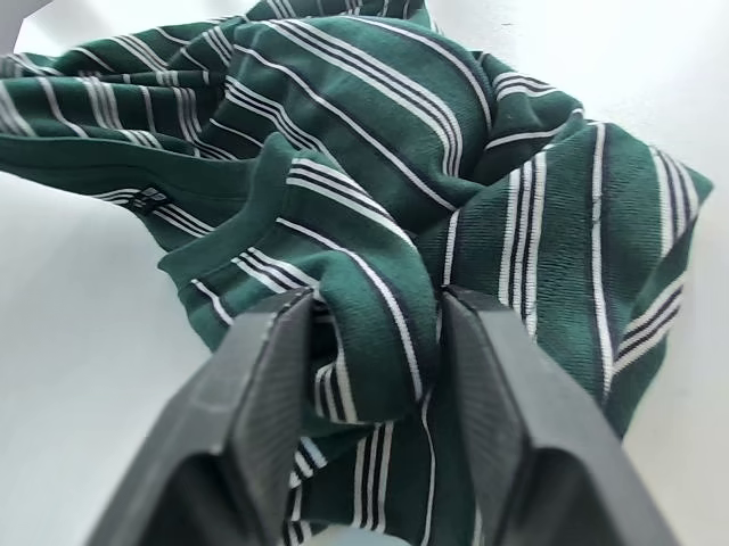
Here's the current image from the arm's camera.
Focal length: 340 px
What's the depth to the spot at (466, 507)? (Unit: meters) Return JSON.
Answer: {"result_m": 0.08}
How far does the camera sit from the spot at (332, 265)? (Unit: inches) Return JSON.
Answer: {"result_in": 4}
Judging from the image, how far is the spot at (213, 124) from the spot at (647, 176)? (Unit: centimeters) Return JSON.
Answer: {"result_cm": 15}
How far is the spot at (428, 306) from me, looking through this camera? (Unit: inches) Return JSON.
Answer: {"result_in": 3}
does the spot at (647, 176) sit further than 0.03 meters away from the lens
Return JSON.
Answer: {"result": true}
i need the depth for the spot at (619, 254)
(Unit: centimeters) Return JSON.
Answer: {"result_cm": 8}
